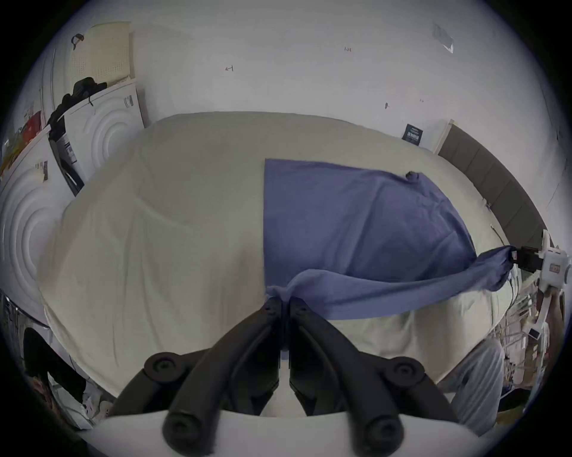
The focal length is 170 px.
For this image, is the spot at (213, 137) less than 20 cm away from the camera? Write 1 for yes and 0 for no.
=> 0
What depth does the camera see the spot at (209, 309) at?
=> 18.3 cm.
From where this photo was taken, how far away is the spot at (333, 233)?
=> 27.9 cm.
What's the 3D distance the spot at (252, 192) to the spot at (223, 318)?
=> 23.0 cm.
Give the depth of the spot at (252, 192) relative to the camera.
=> 32.0 cm.
